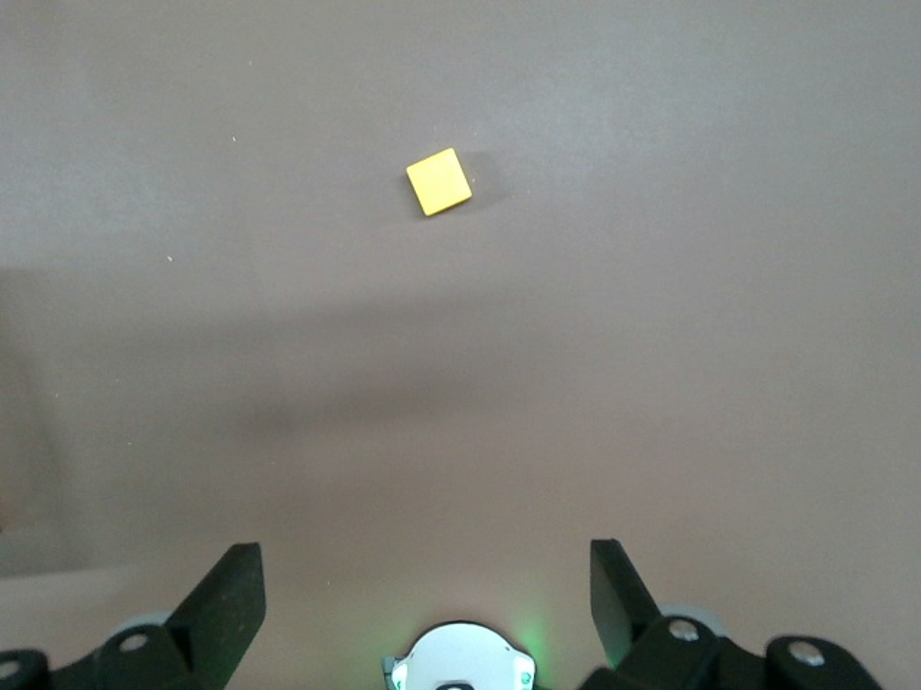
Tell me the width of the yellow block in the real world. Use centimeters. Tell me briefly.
Best guess: 4.9 cm.
